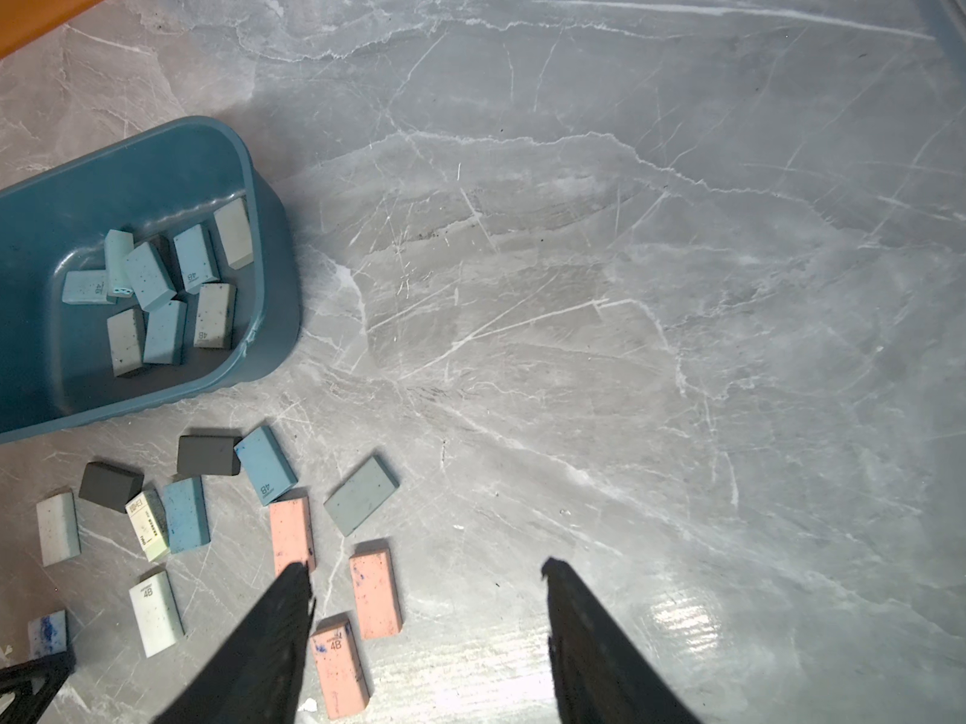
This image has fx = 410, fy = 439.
(1) What's the left-right separation from the fingertips to the storage box at (19, 414), in centimeters? Roughly is fine. Answer in JSON. Count right as positive.
Solution: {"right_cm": -30}
(2) how far forward must the claw go to be level with the storage box at (19, 414)
In centimeters, please. Roughly is fine. Answer in JSON.
Solution: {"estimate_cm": 18}
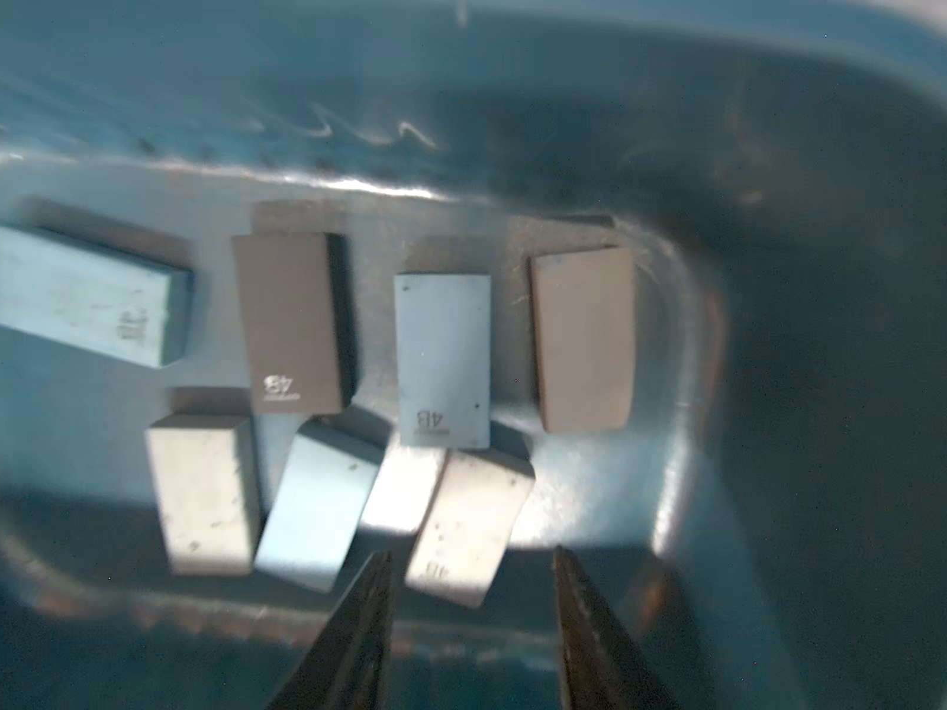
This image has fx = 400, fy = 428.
(3) how far forward must the claw go to be level with the pale grey eraser at (466, 528)
In centimeters, please. Roughly is fine. Answer in JSON.
Solution: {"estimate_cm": 2}
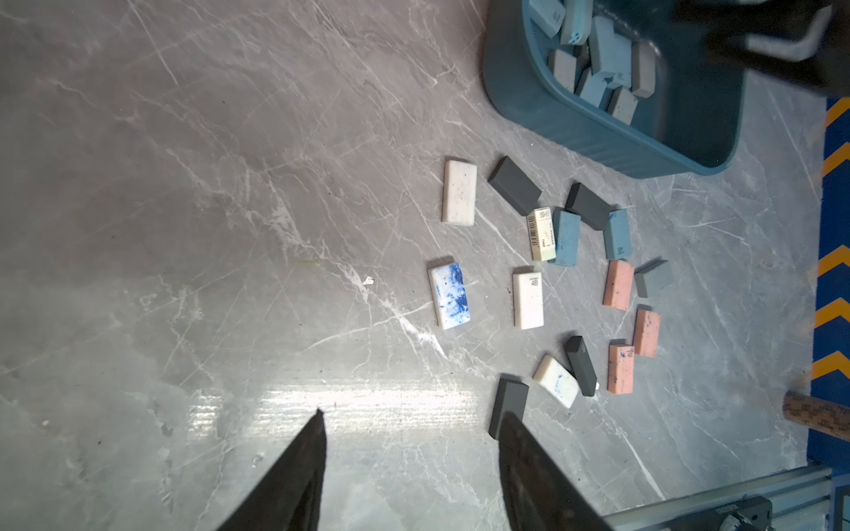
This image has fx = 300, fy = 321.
(4) how far forward must the claw go to be level with the loose erasers at (528, 300)
In centimeters, please. Roughly is fine. Answer in JSON.
Solution: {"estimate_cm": 15}
